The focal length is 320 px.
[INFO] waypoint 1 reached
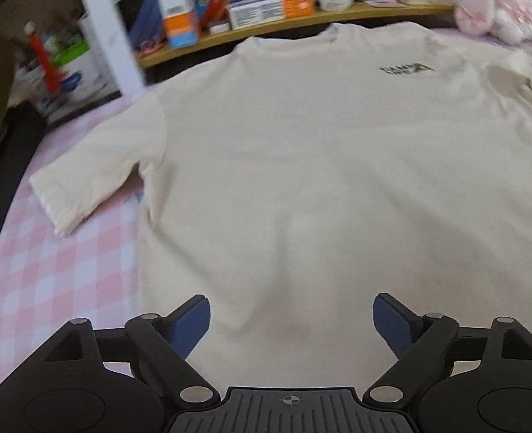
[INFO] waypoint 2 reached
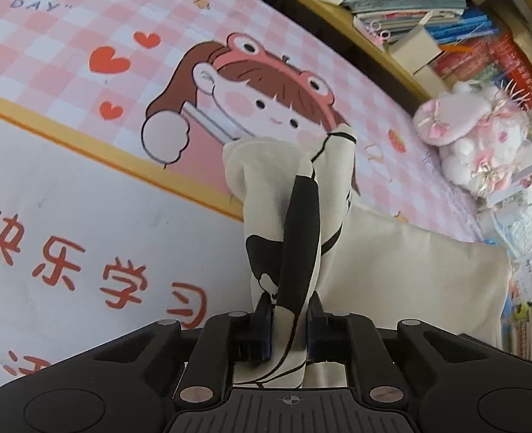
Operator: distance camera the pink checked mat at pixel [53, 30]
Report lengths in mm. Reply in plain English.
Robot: 184 mm.
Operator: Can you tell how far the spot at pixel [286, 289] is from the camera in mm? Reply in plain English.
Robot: Maybe 122 mm.
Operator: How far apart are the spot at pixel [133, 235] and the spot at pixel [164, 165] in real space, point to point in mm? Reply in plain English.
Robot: I get 53 mm.
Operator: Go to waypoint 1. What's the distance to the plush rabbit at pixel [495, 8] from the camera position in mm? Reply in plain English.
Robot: Depth: 399 mm.
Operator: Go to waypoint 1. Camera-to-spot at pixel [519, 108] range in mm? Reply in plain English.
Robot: Roughly 281 mm.
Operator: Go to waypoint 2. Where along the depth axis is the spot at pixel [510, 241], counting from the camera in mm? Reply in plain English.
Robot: Roughly 474 mm.
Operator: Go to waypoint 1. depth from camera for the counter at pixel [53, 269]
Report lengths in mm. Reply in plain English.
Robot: About 257 mm.
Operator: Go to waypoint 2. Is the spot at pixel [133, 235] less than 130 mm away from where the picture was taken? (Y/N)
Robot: N
